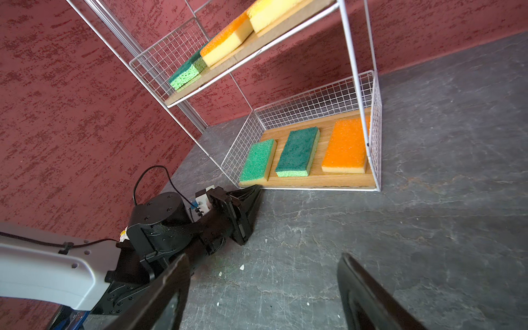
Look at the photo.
**Question:** Seen from the camera, does reaching the light green sponge @ (257, 166) from its right put the hand between the orange sponge @ (345, 156) and the light green sponge @ (257, 166)?
a. no b. yes
**Answer:** b.

**Question:** From the camera's view, which way, left or right, would the orange sponge @ (345, 156) need to slide to meet the gripper?
a. left b. right
**Answer:** a.

